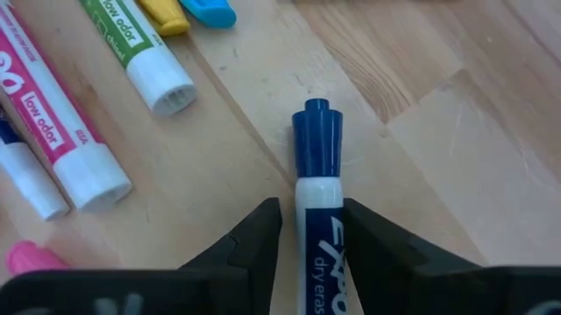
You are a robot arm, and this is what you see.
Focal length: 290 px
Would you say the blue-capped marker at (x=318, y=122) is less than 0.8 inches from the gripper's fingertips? no
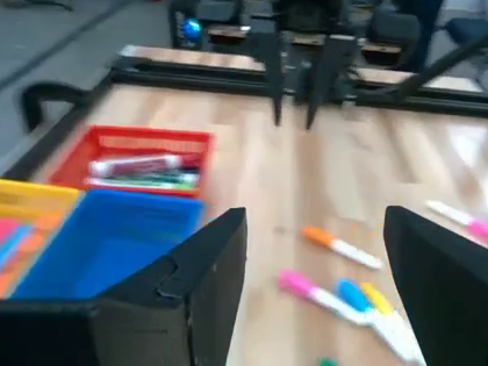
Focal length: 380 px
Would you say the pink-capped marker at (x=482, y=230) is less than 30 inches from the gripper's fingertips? yes
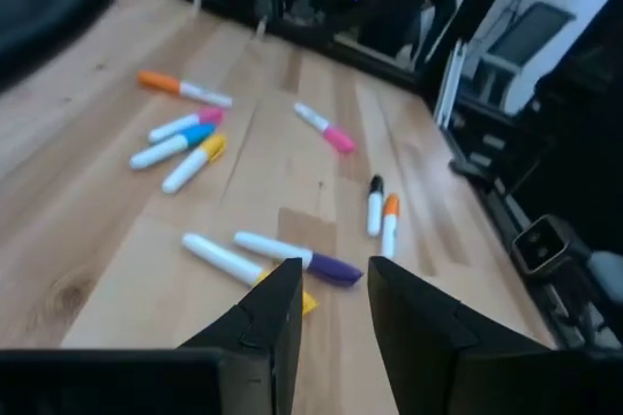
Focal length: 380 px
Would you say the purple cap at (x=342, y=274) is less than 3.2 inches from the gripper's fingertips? no
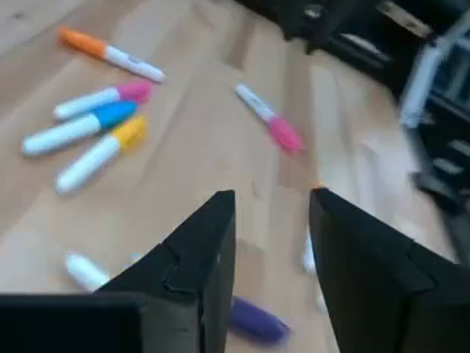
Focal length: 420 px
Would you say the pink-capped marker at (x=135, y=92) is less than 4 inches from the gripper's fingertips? no
